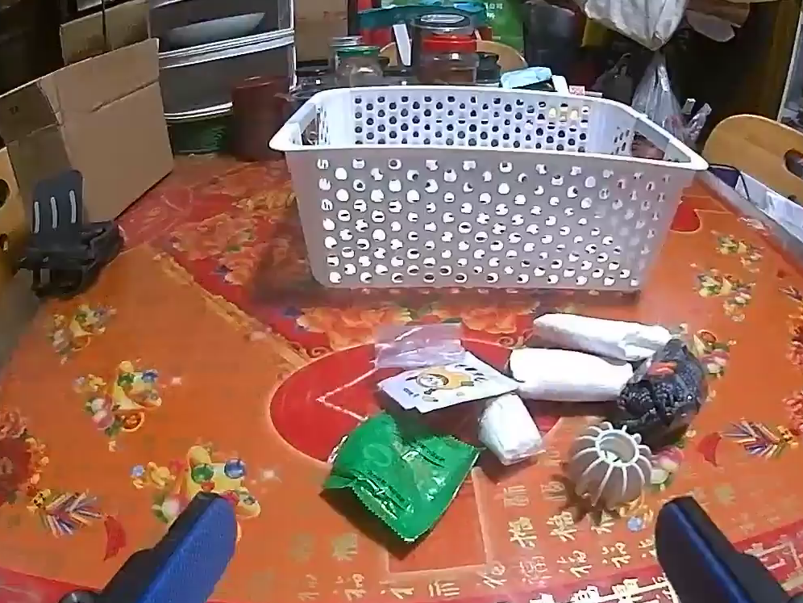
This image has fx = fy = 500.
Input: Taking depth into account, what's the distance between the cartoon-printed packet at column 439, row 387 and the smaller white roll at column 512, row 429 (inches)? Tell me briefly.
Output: Approximately 1.8 inches.
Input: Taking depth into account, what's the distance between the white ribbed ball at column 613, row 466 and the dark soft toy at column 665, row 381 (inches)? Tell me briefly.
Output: Approximately 2.5 inches.
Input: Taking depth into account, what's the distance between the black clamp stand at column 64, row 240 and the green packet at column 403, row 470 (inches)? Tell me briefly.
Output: Approximately 15.2 inches.
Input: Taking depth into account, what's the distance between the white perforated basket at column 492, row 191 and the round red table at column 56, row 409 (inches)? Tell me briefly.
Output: Approximately 13.2 inches.
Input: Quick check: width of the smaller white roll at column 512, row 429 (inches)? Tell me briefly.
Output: 1.2 inches wide.
